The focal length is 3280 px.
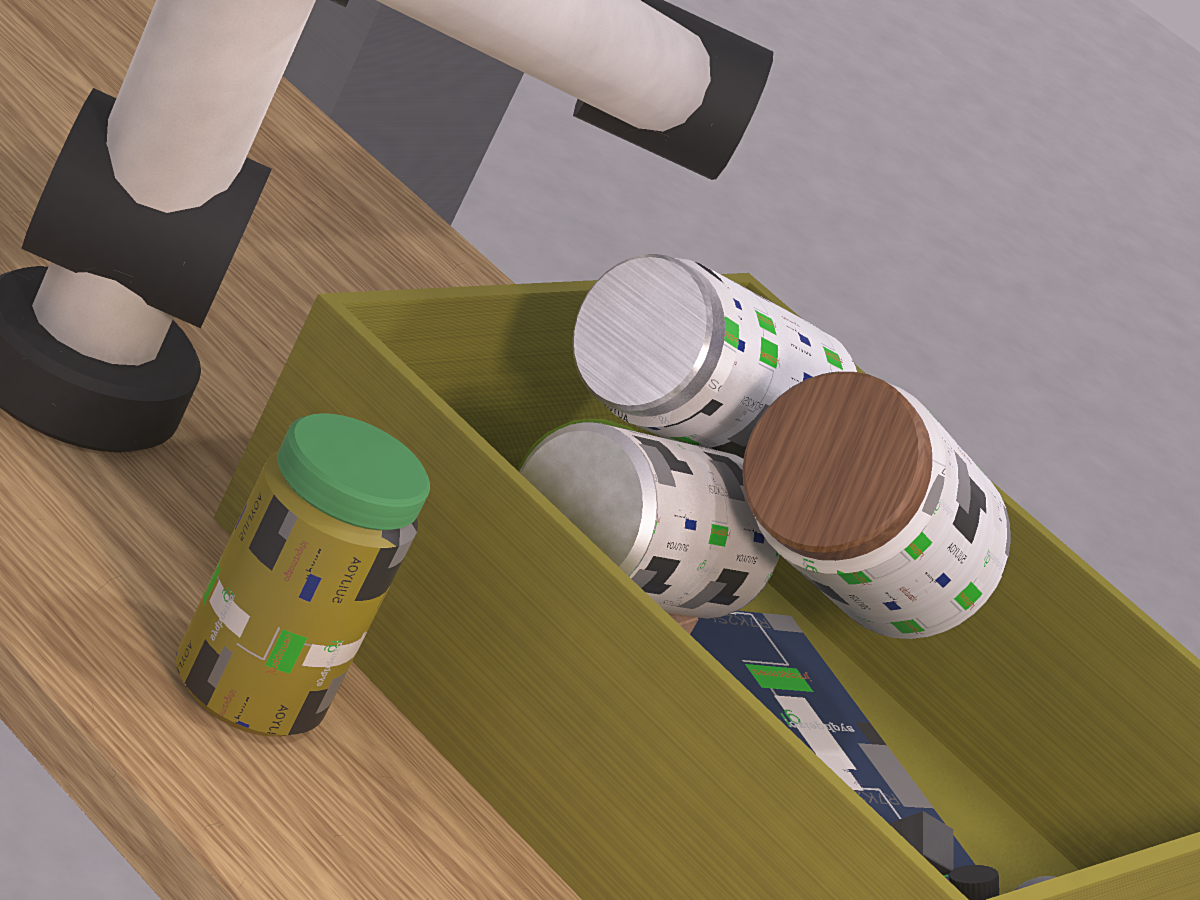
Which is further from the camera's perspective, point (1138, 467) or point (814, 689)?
point (1138, 467)

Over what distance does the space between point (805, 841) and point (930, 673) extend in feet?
1.07

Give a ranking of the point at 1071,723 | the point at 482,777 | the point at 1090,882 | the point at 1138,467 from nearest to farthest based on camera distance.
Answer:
1. the point at 1090,882
2. the point at 482,777
3. the point at 1071,723
4. the point at 1138,467

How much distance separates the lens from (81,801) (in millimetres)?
1270

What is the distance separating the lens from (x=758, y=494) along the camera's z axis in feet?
4.50

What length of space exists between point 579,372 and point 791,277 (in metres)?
2.94

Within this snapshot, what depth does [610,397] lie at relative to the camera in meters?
1.40

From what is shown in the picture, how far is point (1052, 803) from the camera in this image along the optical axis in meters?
1.52

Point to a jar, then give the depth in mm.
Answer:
(693, 351), 1386 mm

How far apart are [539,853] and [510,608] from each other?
0.10 meters

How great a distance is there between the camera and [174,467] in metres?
1.46

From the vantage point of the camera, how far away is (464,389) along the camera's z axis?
1.50 m

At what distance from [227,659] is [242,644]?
10 millimetres

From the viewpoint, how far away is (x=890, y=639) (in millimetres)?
1569

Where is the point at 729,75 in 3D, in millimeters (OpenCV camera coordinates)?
(70, -201, 1763)

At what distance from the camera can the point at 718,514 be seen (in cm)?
138.4

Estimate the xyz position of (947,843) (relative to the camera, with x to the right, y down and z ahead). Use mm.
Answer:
(149, 169, 1405)

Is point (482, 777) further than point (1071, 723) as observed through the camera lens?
No

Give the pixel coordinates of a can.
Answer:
[659,514]
